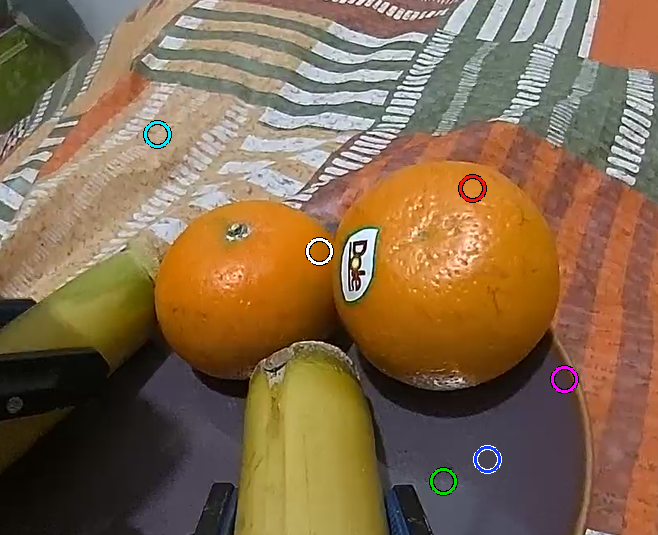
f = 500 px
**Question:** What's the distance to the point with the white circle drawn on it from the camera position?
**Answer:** 15.6 centimetres

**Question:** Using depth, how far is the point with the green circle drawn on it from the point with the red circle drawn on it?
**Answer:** 8.0 centimetres

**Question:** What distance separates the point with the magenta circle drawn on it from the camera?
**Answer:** 13.3 centimetres

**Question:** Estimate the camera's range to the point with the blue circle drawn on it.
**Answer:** 12.7 centimetres

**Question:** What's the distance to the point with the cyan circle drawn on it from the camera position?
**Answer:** 30.1 centimetres

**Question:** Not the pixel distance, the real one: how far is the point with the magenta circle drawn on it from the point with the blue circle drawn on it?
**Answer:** 3.3 centimetres

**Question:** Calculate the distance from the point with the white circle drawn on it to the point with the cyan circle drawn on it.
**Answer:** 19.6 centimetres

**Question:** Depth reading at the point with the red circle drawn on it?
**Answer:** 13.2 centimetres

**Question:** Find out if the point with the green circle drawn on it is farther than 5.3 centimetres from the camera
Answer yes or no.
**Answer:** yes

